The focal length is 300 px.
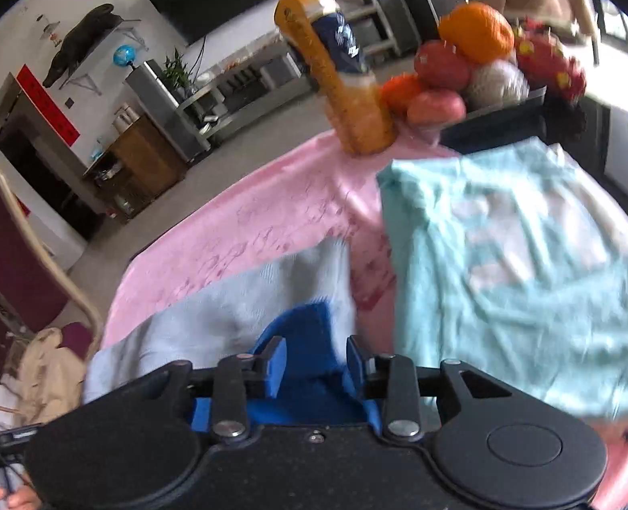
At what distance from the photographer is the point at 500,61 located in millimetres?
282

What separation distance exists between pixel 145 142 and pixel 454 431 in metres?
2.372

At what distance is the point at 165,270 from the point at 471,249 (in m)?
0.490

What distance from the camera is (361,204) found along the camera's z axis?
0.350m

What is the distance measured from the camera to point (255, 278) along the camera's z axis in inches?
12.16

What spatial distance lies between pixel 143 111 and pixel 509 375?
8.396 feet

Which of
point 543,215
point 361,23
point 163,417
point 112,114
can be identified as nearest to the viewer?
point 163,417

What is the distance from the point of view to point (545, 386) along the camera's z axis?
0.370 feet

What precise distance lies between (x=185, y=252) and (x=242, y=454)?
0.497m

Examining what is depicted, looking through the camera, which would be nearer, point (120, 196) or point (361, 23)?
point (361, 23)

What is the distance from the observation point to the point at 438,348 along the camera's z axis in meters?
0.157

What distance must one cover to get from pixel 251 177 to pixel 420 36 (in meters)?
2.087

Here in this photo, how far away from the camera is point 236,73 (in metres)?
1.872

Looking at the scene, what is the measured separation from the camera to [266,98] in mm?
1951

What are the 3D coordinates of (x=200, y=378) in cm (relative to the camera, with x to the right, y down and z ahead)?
(-3.4, 3.6, 7.9)

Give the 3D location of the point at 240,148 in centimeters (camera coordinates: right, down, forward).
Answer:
(-50.4, -73.0, 191.5)

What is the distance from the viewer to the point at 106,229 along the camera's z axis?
269.5 centimetres

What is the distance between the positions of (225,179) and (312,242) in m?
1.491

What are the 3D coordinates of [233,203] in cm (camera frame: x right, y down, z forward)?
(-14.2, -9.3, 51.3)

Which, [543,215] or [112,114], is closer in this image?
[543,215]

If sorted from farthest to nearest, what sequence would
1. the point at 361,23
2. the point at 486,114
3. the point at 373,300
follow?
the point at 361,23
the point at 486,114
the point at 373,300

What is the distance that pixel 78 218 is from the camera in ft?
9.671

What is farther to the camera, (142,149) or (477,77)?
(142,149)
